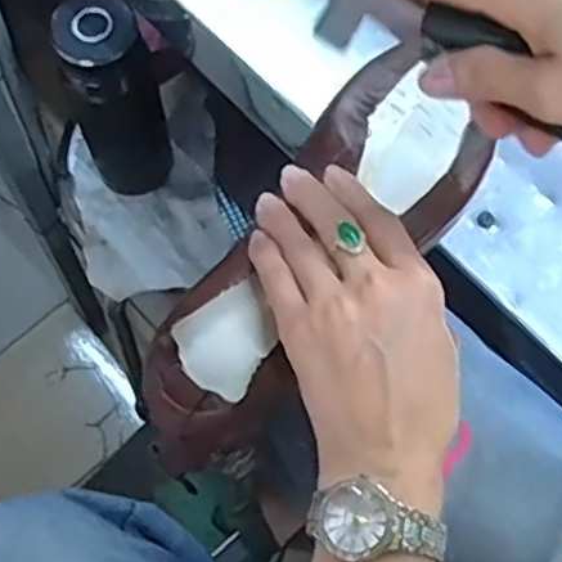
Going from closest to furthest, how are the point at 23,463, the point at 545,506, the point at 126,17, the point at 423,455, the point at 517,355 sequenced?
the point at 423,455 < the point at 545,506 < the point at 517,355 < the point at 126,17 < the point at 23,463

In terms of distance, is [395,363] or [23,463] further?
[23,463]

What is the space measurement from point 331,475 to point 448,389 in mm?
59

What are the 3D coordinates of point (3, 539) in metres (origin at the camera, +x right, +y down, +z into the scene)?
(-0.157, 0.146, 0.457)

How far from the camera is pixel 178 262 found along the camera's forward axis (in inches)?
31.84

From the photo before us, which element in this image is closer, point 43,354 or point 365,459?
point 365,459

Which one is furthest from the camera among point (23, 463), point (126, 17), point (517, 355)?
point (23, 463)

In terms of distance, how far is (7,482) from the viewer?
121.0 centimetres

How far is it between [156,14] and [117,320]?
0.36 meters

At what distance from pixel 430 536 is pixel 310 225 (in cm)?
14.5

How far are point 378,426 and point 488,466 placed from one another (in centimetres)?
17.5

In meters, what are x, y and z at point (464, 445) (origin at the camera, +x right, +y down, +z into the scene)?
(0.107, 0.095, 0.475)

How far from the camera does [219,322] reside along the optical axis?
0.37 m

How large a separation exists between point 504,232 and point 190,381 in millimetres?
263

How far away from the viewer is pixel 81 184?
835mm

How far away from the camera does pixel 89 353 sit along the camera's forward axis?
1265mm

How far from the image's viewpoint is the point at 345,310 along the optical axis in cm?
32.6

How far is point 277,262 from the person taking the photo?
362 mm

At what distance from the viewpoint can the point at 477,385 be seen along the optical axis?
476 mm

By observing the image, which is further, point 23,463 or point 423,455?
point 23,463

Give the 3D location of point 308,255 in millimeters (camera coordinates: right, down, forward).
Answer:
(12, -11, 357)

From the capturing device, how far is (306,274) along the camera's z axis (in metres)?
0.35

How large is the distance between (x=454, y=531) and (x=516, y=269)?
168 millimetres
